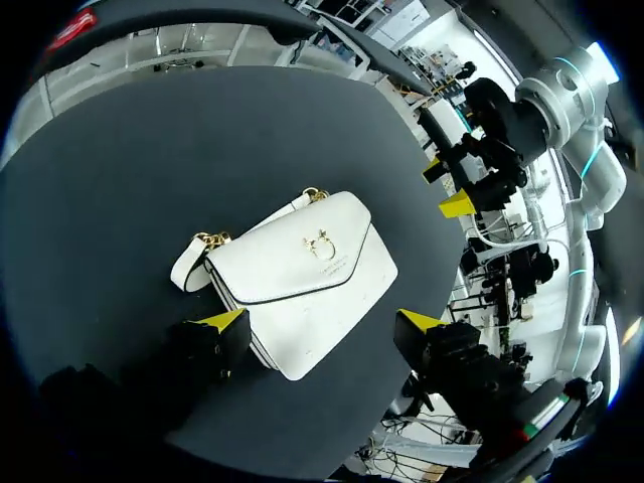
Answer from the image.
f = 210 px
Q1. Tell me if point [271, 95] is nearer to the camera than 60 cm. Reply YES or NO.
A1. YES

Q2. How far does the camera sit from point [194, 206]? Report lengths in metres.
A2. 0.207

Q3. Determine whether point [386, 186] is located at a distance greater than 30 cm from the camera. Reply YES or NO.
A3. YES

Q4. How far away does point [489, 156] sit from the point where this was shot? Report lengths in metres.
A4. 0.183

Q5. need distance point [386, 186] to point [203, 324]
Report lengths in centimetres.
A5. 43.4

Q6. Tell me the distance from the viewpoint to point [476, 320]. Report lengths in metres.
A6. 2.324

